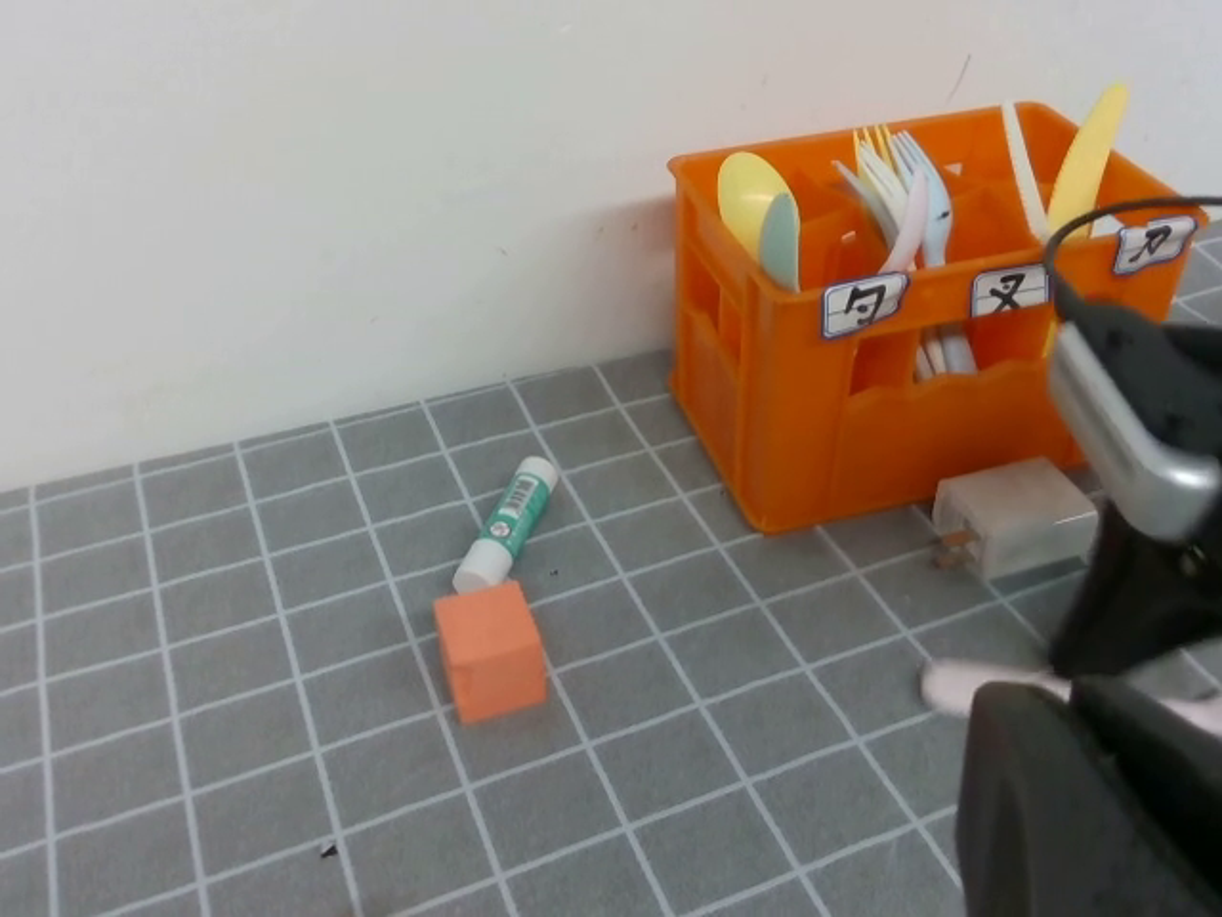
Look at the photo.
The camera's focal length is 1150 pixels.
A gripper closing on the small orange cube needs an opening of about 39 millimetres.
